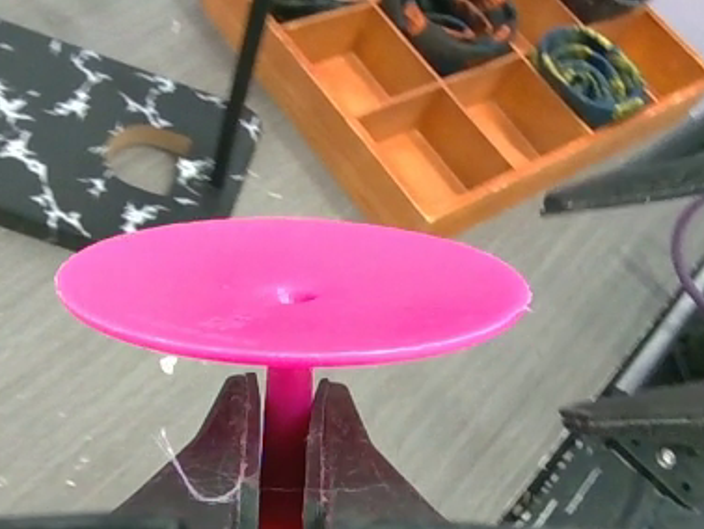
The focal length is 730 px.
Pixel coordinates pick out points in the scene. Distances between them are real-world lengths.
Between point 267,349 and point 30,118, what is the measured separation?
15.69 inches

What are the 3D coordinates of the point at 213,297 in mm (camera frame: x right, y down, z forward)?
(-22, 5, 115)

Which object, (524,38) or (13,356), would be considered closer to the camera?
(13,356)

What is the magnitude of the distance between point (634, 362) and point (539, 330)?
7.1 centimetres

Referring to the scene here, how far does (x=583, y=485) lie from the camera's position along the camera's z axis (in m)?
0.44

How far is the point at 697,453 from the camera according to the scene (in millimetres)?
470

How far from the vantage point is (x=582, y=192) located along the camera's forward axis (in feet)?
0.64

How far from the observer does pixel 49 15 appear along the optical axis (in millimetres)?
507

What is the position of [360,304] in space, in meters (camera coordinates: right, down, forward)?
(0.001, 0.007, 0.117)

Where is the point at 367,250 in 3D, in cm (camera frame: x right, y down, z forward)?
(0.3, -0.2, 13.9)

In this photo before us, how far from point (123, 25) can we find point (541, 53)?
0.30 metres

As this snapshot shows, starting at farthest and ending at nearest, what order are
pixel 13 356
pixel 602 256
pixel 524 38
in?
1. pixel 524 38
2. pixel 602 256
3. pixel 13 356

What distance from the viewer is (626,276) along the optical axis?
54.9 centimetres

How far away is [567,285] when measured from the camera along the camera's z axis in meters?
0.53

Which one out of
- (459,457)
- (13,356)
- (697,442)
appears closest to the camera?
(697,442)

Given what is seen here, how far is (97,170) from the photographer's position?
428mm

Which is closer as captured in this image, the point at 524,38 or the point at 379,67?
the point at 379,67

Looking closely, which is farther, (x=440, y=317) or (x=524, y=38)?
(x=524, y=38)

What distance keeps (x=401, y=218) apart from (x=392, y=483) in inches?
15.11

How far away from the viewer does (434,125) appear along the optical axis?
538 mm

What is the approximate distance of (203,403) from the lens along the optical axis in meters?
0.39

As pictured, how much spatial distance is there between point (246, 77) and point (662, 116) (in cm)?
38.1
